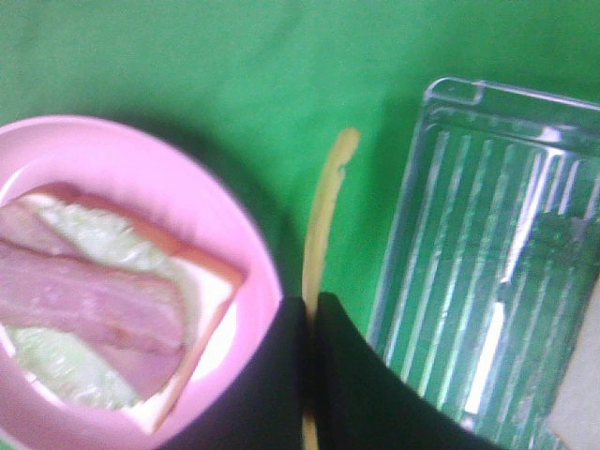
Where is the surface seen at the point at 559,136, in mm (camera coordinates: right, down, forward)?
(127, -35, 232)

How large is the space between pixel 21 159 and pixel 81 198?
0.042 meters

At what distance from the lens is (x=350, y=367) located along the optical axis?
0.083 metres

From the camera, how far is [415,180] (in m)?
0.245

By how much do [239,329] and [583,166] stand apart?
199 mm

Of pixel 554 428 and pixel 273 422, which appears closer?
pixel 273 422

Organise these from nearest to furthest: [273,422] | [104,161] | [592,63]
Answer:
1. [273,422]
2. [592,63]
3. [104,161]

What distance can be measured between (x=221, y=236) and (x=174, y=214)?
29 mm

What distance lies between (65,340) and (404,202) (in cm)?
19.6

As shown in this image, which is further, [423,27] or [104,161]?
[104,161]

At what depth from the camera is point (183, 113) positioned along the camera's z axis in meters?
0.258

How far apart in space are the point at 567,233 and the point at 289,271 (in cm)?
14.5

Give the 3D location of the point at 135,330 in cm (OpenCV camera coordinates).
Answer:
(-8.6, 6.4, 24.7)

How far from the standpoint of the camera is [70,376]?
26.3 centimetres

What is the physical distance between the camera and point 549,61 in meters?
0.228

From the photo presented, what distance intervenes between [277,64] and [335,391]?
7.86 inches

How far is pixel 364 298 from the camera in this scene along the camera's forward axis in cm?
25.9

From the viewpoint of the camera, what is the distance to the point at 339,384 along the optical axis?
0.078 metres

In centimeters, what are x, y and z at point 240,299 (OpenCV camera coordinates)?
(-3.4, 5.1, 26.5)

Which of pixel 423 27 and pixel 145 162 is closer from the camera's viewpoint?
pixel 423 27

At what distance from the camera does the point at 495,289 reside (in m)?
0.248

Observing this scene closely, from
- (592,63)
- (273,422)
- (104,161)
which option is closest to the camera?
(273,422)

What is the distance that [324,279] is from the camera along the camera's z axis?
260 mm
